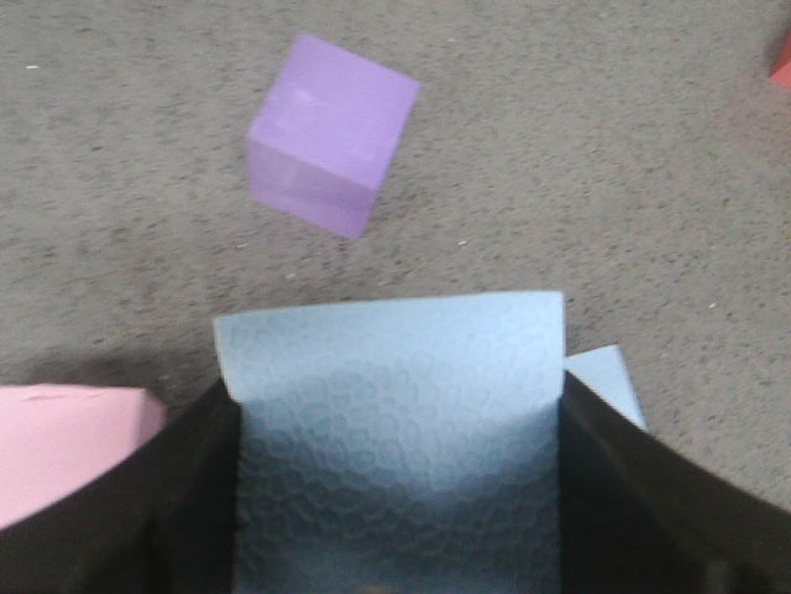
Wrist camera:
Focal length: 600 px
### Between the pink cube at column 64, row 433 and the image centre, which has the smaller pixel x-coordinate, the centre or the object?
the object

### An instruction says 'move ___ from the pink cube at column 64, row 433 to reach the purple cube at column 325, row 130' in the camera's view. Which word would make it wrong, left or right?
left

